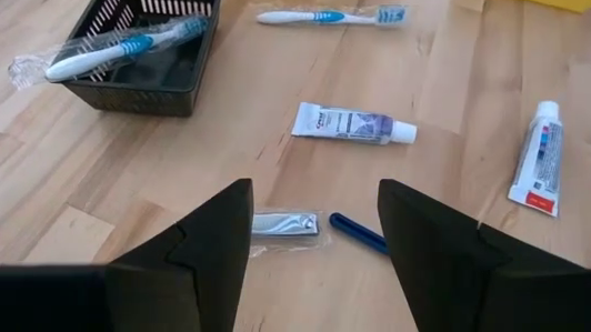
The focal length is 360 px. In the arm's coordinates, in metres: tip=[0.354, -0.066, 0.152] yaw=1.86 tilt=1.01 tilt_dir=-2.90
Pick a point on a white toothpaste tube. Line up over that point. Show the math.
White toothpaste tube: at (534, 188)
Going straight down, the gripper lands at: (282, 311)
Offset right in the picture ≈ 0.196 m
Offset up in the picture ≈ 0.088 m
Picture right, in the arm's axes = (cos(yaw), sin(yaw)) = (cos(1.86), sin(1.86)) = (-0.285, 0.958)
Picture up, in the arm's axes = (-sin(yaw), cos(yaw)) = (-0.958, -0.285)
Move = offset right × picture right + offset up × picture up = 0.196 × (-0.285, 0.958) + 0.088 × (-0.958, -0.285) = (-0.140, 0.163) m
New position = tip + move = (0.354, -0.066) + (-0.140, 0.163) = (0.214, 0.097) m
Length of the move = √((-0.140)² + 0.163²) = 0.215 m
Lined up before the move (within 0.02 m)? 0.215 ≥ 0.02, so no
